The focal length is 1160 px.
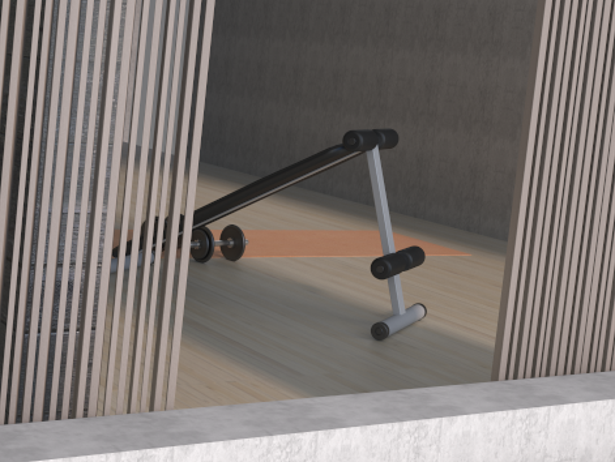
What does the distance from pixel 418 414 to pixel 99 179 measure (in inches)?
34.5

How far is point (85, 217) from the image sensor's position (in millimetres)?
2184

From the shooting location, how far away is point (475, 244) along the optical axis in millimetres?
7021

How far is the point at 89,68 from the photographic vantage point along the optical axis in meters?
2.68

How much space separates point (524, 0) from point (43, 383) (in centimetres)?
556

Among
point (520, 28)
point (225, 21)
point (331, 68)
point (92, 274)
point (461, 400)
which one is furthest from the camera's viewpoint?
point (225, 21)

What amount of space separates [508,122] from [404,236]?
102 cm

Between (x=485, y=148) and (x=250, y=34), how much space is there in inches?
111

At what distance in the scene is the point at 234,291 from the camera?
485 cm

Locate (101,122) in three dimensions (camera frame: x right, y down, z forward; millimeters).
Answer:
(-397, -209, 2201)

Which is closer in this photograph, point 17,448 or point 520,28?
point 17,448

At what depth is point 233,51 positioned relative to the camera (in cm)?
971

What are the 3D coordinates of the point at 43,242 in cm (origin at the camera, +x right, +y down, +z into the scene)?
(-49, 2, 214)

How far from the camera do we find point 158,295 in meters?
4.60

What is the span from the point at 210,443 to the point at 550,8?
1358mm

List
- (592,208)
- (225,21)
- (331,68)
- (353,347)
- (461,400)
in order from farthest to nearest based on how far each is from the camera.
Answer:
(225,21), (331,68), (353,347), (592,208), (461,400)

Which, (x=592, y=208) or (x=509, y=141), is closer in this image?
(x=592, y=208)

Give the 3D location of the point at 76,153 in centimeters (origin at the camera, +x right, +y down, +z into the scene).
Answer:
(-43, -15, 215)

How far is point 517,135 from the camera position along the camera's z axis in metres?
7.22

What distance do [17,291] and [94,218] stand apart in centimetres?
63

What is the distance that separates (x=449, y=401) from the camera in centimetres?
269

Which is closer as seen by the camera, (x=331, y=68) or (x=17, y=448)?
(x=17, y=448)

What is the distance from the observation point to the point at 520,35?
23.6ft
